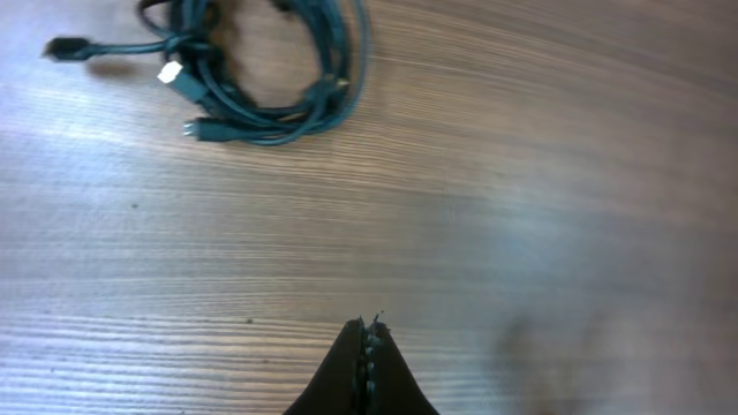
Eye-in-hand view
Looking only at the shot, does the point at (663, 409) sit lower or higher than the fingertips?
lower
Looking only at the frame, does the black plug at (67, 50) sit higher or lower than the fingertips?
higher
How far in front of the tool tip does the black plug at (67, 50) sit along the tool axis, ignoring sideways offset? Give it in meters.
0.182 meters
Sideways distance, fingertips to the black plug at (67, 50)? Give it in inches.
left 7.5 inches
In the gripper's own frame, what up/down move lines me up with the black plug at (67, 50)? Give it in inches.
up 2.3 inches
